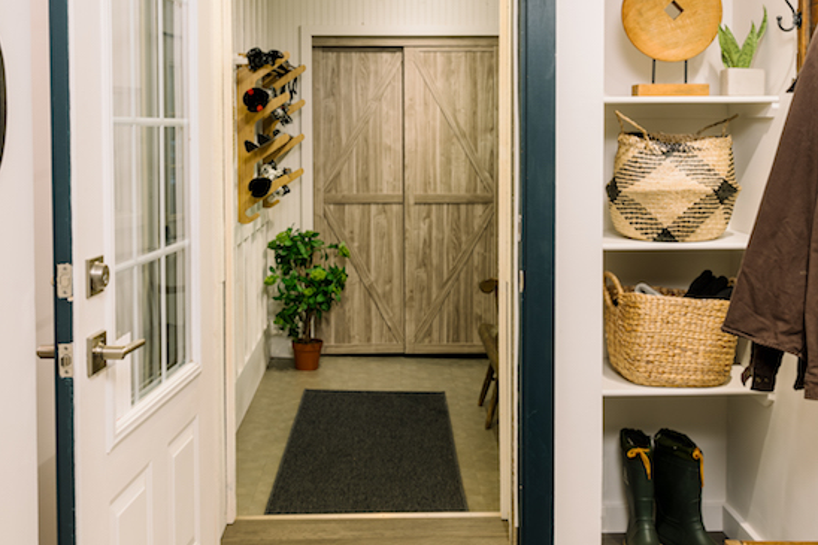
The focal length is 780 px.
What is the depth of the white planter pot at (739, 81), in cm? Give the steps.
Edges: (720, 81), (764, 81)
Real size ≈ 13.2 cm
Size in pixels = 764 - 720 = 44 px
Depth = focal length × real size / size in pixels = 780 × 13.2 / 44 = 234.0 cm
